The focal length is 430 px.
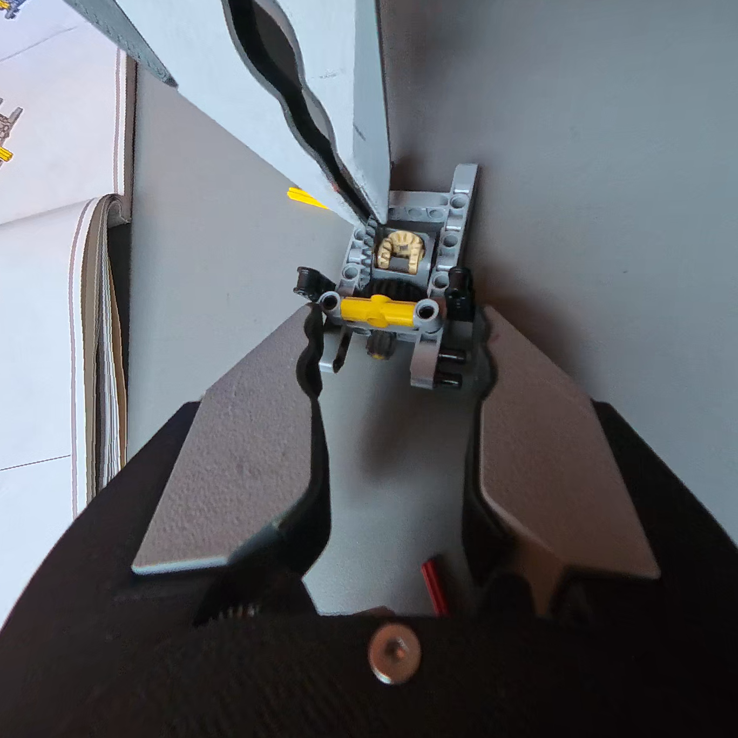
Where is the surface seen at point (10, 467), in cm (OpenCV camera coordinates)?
(-14.2, 3.8, 18.8)

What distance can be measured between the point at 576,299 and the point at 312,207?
0.11 meters

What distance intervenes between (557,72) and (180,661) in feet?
0.69

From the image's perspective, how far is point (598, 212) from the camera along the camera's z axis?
14.5 cm

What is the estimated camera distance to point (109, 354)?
7.32 inches

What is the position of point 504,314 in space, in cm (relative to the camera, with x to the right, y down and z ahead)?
(4.8, -2.0, 14.8)

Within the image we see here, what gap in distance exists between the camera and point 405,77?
182mm

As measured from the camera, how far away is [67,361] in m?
0.18

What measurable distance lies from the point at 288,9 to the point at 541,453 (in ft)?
0.38

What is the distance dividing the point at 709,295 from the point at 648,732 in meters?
0.13

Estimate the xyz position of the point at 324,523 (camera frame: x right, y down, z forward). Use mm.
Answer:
(-7, 27, 81)

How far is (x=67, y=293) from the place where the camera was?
18.5 cm

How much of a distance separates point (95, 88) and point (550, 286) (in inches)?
10.11

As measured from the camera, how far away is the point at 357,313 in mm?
135

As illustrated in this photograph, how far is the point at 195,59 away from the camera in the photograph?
0.11 metres

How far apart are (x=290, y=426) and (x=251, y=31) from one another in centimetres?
10.7

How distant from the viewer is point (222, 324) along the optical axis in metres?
0.18

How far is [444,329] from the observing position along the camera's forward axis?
0.14 metres
